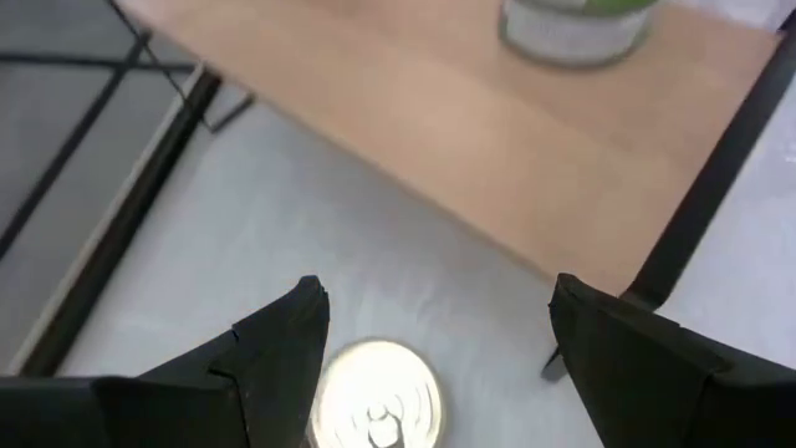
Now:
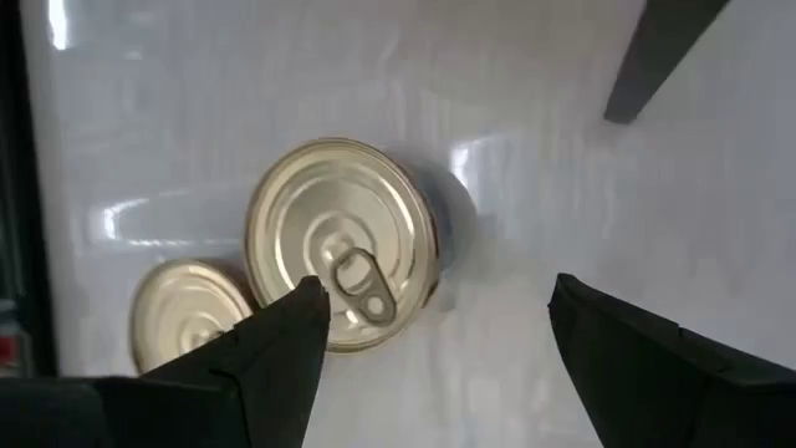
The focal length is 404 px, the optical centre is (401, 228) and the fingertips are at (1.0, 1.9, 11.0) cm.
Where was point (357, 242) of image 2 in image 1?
[393, 410]
